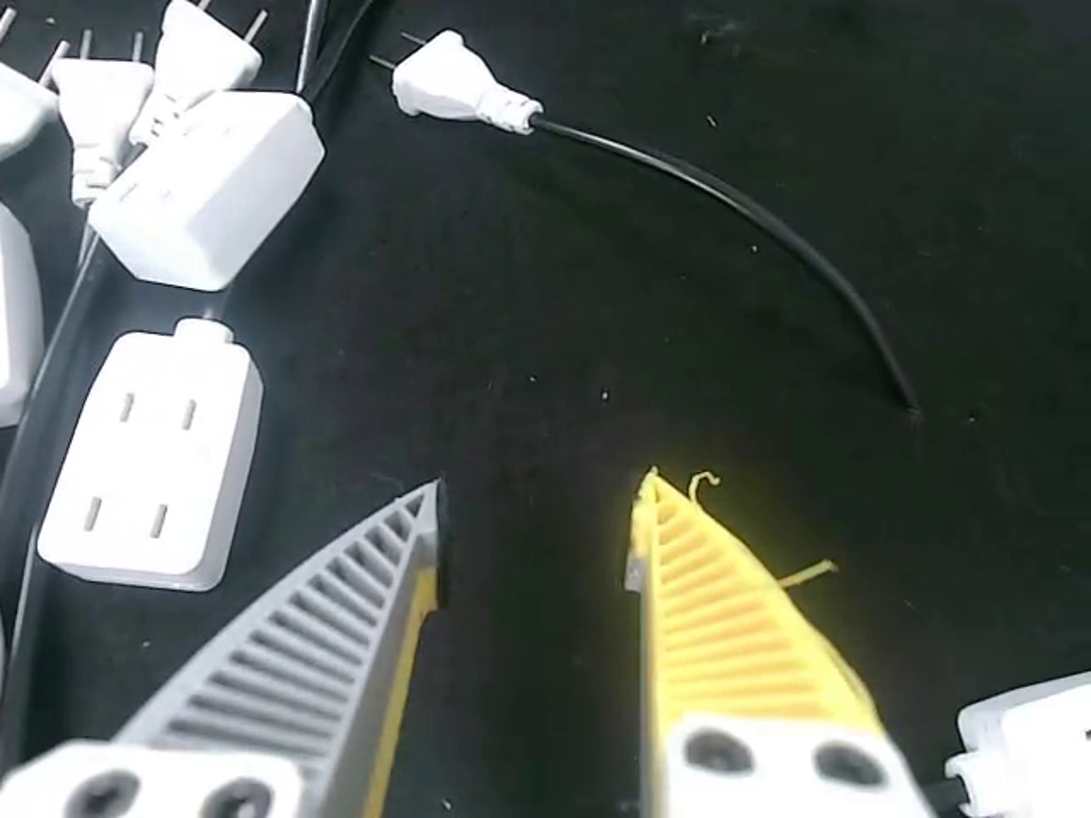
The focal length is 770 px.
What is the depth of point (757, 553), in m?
0.18
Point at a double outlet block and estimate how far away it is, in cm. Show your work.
Location: (154, 455)
Opposite edges: (124, 582), (191, 318)
Apparent size = √((191 - 124)² + (582 - 318)²) = 272 px
Real size ≈ 5.5 cm
Distance from the camera = focal length × real size / apparent size = 770 × 5.5 / 272 = 15.6 cm
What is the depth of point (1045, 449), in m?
0.20
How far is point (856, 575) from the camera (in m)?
0.18
